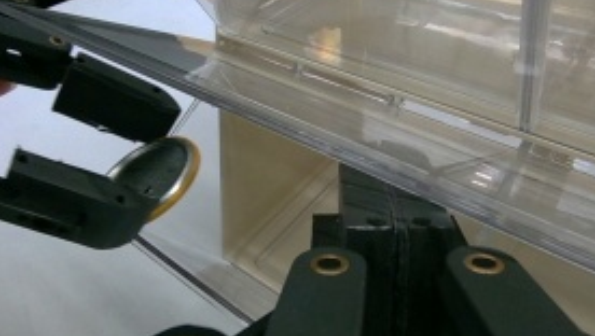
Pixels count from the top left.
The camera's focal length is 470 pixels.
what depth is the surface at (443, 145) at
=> Close to 4.7 inches.
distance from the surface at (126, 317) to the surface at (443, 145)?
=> Somewhere around 7.9 inches.
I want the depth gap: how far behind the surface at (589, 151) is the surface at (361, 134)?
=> 0.8 inches.
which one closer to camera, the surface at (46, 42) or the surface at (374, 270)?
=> Going with the surface at (374, 270).
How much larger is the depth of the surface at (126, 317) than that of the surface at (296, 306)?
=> 7.5 inches.
